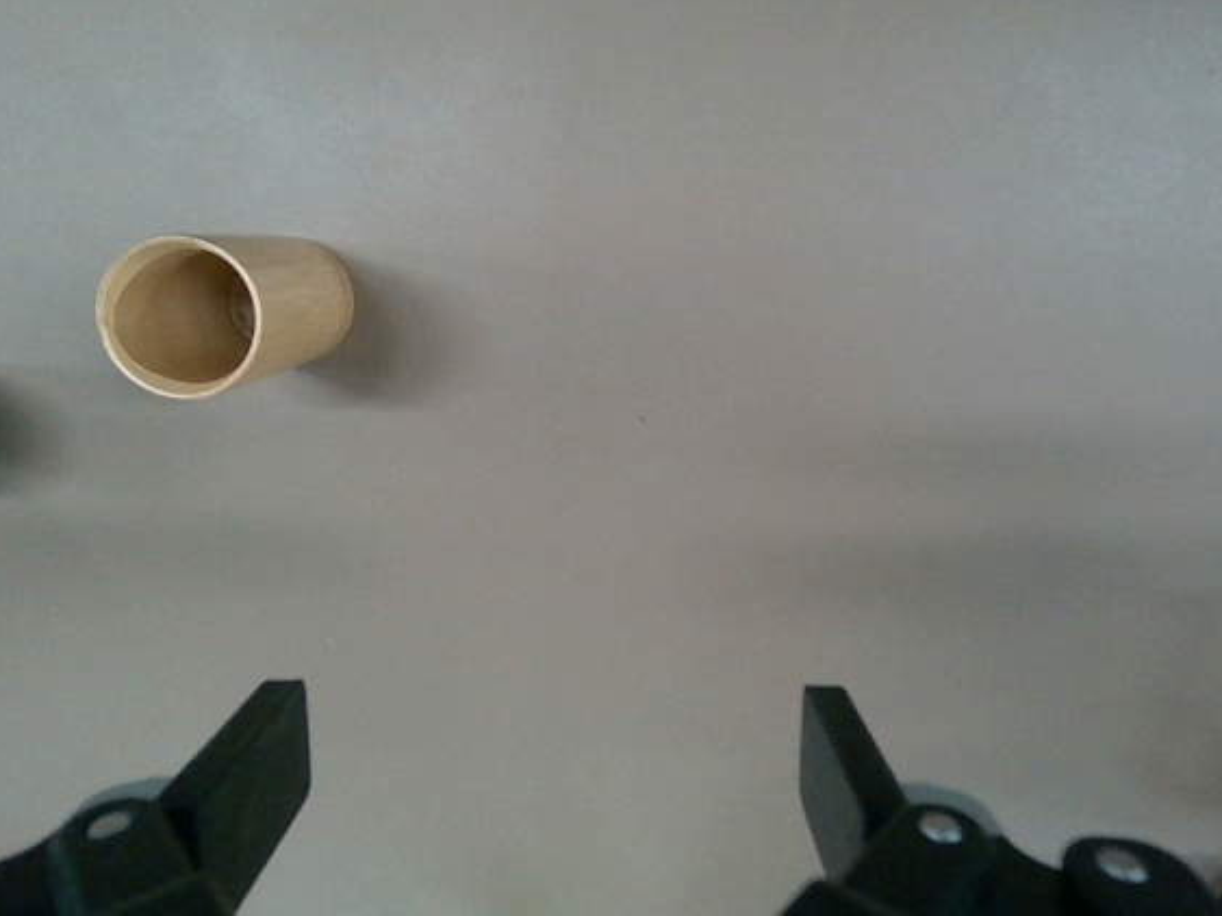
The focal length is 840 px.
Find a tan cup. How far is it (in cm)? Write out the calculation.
Pixel: (202, 317)
Edge pixels: (98, 317), (350, 317)
Size in pixels = 350 − 98 = 252 px
True size ≈ 13.5 cm
Distance = focal length × true size / size in pixels = 840 × 13.5 / 252 = 45.0 cm
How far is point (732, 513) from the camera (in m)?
0.54
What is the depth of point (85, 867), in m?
0.10
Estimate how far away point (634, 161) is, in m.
0.50
